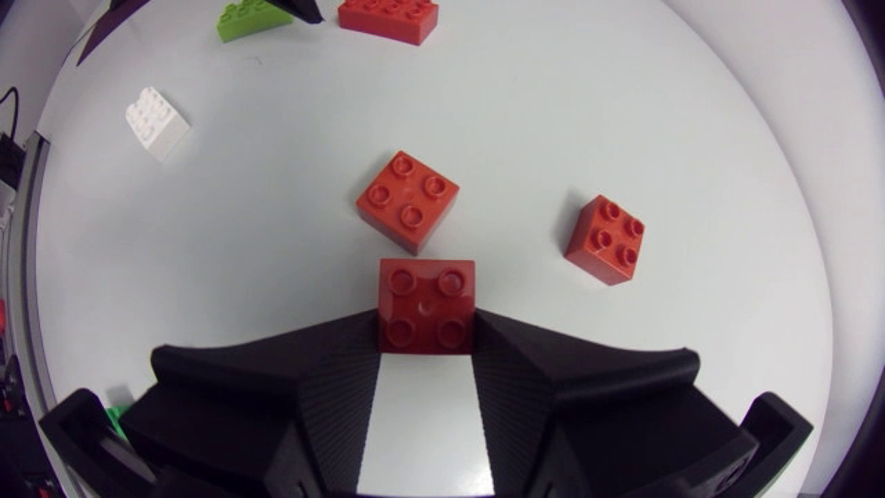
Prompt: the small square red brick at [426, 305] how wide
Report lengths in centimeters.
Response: 3.2 cm

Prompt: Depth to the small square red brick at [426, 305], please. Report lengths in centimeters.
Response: 10.2 cm

